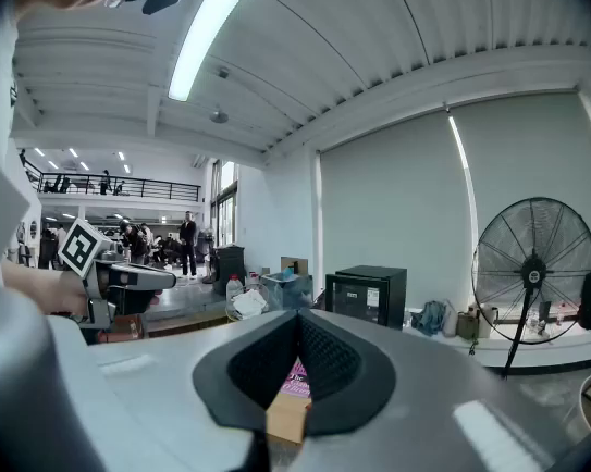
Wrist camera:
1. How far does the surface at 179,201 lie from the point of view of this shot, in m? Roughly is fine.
Approximately 6.3 m
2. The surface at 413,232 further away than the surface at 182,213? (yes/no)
No
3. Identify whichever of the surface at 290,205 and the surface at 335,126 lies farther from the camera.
The surface at 290,205
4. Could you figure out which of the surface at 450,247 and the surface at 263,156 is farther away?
The surface at 263,156
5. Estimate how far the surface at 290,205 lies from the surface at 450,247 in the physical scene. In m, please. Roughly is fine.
Approximately 2.1 m
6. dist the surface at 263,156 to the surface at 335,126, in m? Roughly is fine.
Approximately 1.5 m
